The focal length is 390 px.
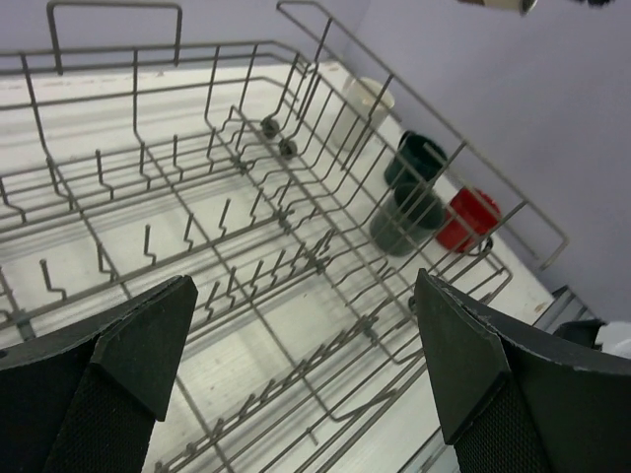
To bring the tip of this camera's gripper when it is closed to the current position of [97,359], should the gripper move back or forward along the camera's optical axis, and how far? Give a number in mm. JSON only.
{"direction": "back", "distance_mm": 61}

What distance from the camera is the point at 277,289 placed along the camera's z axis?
0.50 m

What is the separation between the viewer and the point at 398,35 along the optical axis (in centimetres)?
85.1

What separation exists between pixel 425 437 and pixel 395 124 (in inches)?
25.08

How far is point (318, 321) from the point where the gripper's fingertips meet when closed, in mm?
360

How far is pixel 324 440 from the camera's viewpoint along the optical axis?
419mm

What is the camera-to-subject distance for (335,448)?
41.9 centimetres

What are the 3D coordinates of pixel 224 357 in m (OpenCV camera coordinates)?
(-0.108, 0.131, 0.426)

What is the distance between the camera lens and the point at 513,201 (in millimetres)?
769

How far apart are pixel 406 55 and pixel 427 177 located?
1.149ft

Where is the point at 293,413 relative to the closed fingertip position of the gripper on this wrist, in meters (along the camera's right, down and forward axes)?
(-0.023, 0.166, 0.271)

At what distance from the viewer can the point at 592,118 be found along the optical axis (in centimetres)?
63.2

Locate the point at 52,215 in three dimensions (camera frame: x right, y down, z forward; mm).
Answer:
(-311, -28, 440)

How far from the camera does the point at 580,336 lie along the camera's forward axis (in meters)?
0.47

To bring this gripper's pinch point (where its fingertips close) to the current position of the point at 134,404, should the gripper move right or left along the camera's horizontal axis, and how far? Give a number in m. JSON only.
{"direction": "left", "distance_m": 0.043}

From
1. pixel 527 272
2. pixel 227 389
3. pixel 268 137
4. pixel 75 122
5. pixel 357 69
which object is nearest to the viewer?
pixel 227 389

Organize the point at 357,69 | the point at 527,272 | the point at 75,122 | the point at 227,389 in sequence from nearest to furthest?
the point at 227,389, the point at 75,122, the point at 527,272, the point at 357,69

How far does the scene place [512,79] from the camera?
70.4 cm

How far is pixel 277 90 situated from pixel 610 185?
2.031 feet

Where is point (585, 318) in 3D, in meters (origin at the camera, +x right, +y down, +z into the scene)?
(0.498, 0.150, 0.719)

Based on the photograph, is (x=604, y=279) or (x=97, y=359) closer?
(x=97, y=359)

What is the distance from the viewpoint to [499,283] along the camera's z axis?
0.68 meters

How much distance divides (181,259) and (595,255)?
0.70m

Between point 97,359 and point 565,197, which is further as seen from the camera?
point 565,197

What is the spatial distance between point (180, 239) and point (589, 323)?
0.52 meters

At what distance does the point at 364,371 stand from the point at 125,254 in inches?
12.63

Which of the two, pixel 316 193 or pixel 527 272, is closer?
pixel 316 193
